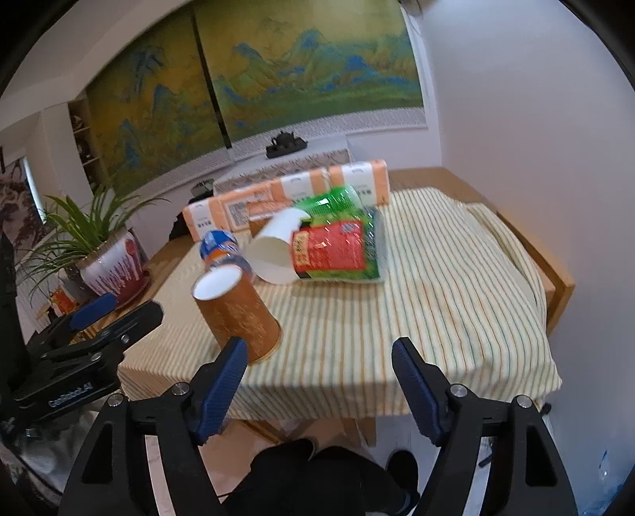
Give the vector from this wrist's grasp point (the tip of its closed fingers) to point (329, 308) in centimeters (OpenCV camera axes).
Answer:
(1.1, 0.0, 14.6)

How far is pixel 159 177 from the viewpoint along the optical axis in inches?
69.04

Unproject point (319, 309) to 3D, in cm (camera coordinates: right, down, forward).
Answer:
(0.1, 3.9, 27.6)

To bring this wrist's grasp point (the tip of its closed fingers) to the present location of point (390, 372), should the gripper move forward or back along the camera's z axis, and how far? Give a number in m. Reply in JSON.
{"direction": "forward", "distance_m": 0.065}

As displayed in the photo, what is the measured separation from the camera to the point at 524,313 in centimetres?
18.9

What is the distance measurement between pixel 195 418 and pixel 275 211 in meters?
0.398

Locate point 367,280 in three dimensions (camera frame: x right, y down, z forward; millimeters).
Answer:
(53, 5, 263)

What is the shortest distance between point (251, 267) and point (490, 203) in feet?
4.163

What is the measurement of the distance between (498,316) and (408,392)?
183mm

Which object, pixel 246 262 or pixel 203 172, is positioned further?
pixel 203 172

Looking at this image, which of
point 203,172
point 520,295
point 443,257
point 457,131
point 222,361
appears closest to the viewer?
point 222,361

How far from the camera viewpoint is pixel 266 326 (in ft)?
0.762

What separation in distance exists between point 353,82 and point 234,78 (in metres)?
0.858

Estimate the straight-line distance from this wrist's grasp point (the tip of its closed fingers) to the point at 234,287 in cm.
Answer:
10.6

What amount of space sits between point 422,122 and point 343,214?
67.34 inches

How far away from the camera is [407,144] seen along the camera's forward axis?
1539mm

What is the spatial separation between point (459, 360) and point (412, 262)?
152 mm

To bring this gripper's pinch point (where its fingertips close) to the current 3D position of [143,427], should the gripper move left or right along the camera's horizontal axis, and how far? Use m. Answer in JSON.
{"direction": "left", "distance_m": 0.062}

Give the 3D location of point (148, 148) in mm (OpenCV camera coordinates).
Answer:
(-1517, -1133, 1572)

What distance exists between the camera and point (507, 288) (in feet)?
0.731

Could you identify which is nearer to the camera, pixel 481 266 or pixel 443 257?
pixel 481 266

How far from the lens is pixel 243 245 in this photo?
0.455 metres

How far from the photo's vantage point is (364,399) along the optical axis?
8.24 inches

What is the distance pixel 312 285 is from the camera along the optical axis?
313 millimetres

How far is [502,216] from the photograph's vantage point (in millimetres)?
389

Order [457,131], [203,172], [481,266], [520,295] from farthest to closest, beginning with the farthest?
[203,172]
[457,131]
[481,266]
[520,295]
